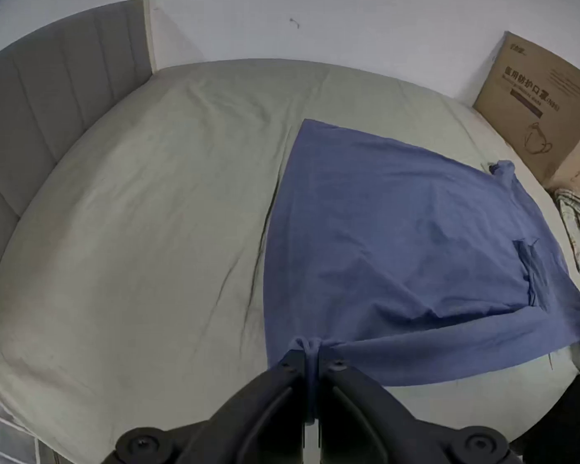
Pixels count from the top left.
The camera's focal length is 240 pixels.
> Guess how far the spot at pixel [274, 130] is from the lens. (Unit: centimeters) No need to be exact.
42 centimeters
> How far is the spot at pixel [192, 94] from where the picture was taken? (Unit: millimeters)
538 millimeters
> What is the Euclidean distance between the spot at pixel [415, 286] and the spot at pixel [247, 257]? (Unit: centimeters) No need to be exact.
19 centimeters
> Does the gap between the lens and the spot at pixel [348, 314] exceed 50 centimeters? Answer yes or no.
no
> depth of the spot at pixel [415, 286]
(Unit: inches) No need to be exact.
9 inches
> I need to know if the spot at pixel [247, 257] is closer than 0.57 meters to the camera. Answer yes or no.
yes
